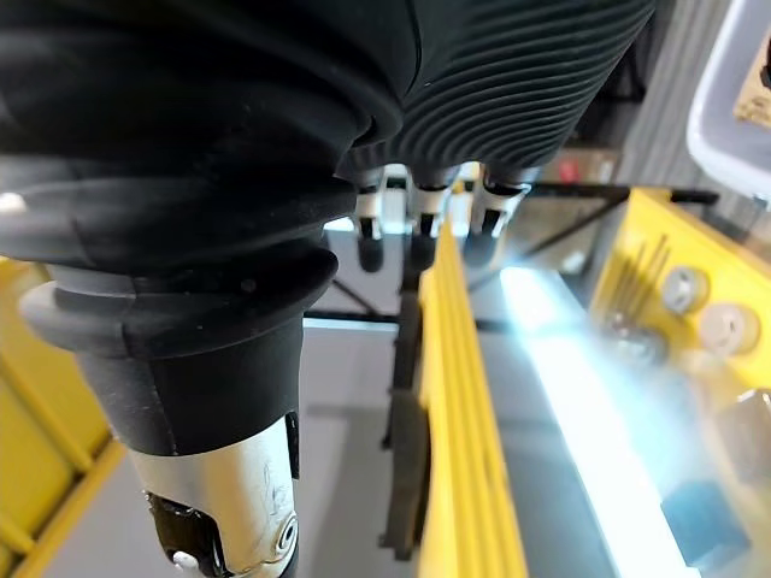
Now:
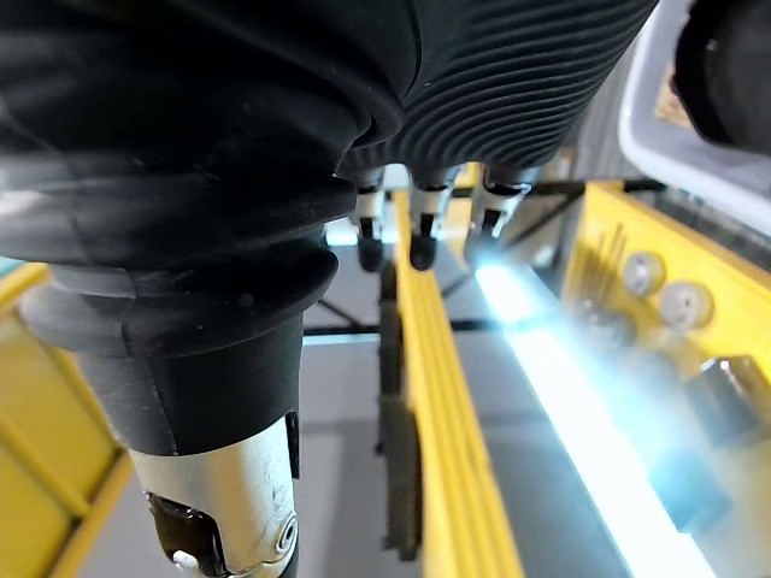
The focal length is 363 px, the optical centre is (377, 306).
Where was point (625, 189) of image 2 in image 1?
[673, 199]
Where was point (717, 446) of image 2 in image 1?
[743, 482]
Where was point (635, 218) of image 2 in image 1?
[681, 230]
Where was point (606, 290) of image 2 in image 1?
[641, 304]
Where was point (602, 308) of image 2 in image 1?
[634, 323]
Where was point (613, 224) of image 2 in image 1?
[657, 235]
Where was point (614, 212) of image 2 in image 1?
[659, 222]
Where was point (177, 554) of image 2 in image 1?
on the gripper
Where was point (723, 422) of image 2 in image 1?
[754, 457]
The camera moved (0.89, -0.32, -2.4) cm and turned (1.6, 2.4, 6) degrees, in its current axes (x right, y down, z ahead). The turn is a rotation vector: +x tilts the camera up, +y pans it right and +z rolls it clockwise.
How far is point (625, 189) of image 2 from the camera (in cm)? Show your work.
Match in image 1: (673, 199)
Lens distortion: small
Corrected for the turn = (673, 199) rotated by (-1.6, -2.4, -6) degrees = (635, 185)
Shift in x = 635 − 625 = 10 px
Pixels from centre = 635 − 377 = 258 px
Depth = (focal length × move right − pixels from centre × move ahead) ÷ shift = (363 × 0.89 − 258 × (-2.4)) ÷ 10 = (323.07 − (-619.2)) ÷ 10 = 942.27 ÷ 10 = 94.2 cm
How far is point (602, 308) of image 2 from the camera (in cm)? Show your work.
Match in image 1: (634, 323)
Lens distortion: small
Corrected for the turn = (634, 323) rotated by (-1.6, -2.4, -6) degrees = (613, 307)
Shift in x = 613 − 602 = 11 px
Pixels from centre = 613 − 377 = 236 px
Depth = (focal length × move right − pixels from centre × move ahead) ÷ shift = (363 × 0.89 − 236 × (-2.4)) ÷ 11 = (323.07 − (-566.4)) ÷ 11 = 889.47 ÷ 11 = 80.9 cm
